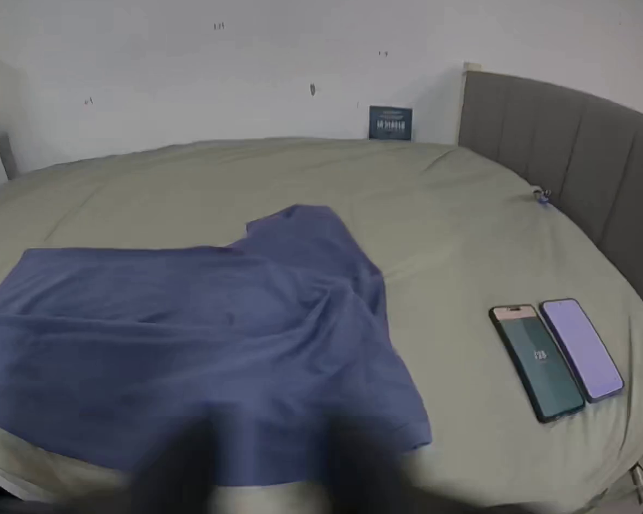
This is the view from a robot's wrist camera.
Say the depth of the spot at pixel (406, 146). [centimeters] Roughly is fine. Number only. 99
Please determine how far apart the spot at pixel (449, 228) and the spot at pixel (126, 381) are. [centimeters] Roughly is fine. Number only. 53
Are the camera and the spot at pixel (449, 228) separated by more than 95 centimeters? no
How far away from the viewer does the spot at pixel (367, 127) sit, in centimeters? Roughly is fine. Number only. 118
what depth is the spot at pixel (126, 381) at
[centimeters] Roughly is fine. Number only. 25
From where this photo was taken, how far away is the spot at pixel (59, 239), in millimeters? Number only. 470
